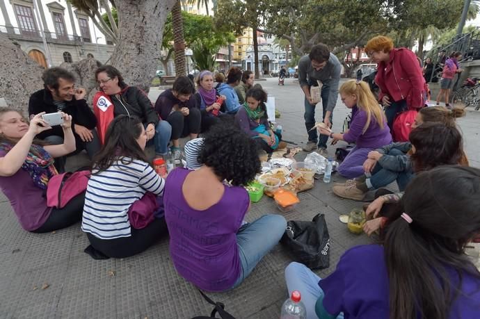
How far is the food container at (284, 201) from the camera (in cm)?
291.2
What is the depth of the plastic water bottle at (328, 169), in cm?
359.4
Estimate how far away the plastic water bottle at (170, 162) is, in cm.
408.0
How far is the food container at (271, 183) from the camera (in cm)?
321.9
